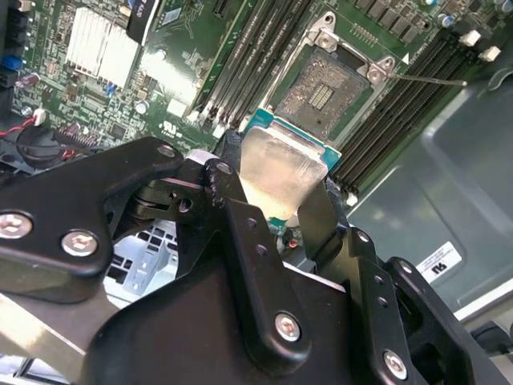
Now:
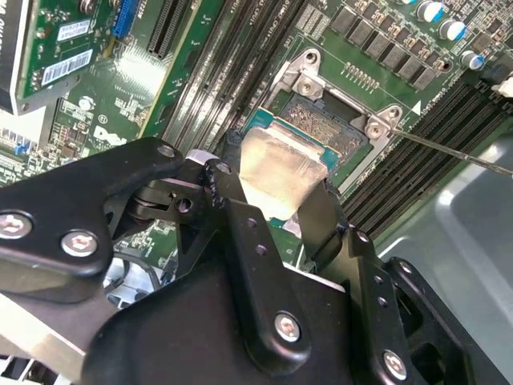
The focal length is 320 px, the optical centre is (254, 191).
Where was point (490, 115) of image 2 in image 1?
[459, 63]
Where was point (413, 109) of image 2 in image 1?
[403, 59]
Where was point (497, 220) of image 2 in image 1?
[464, 140]
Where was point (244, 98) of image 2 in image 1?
[278, 50]
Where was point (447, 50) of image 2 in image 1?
[427, 13]
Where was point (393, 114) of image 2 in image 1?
[388, 64]
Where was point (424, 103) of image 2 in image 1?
[411, 54]
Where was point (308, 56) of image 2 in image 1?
[326, 18]
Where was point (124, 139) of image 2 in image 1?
[185, 85]
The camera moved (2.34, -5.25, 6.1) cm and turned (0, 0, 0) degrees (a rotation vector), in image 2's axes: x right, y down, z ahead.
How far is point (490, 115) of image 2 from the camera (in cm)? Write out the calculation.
Match in image 1: (459, 63)
Lens distortion: small
Without the rotation = (459, 63) rotated by (0, 0, 0) degrees = (459, 63)
Disparity in y = 63 - 115 = -52 px
Pixels from centre = 63 - 191 = -128 px
Depth = (focal length · move down - pixels from centre · move ahead) / disparity = (320 · (-5.25) - (-128) · 6.1) / (-52) = (-1680 - (-780.8)) / (-52) = -899.2 / (-52) = 17.3 cm
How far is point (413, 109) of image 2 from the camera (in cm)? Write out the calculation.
Match in image 1: (403, 59)
Lens distortion: small
Without the rotation = (403, 59) rotated by (0, 0, 0) degrees = (403, 59)
Disparity in y = 59 - 109 = -50 px
Pixels from centre = 59 - 191 = -132 px
Depth = (focal length · move down - pixels from centre · move ahead) / disparity = (320 · (-5.25) - (-132) · 6.1) / (-50) = (-1680 - (-805.2)) / (-50) = -874.8 / (-50) = 17.5 cm
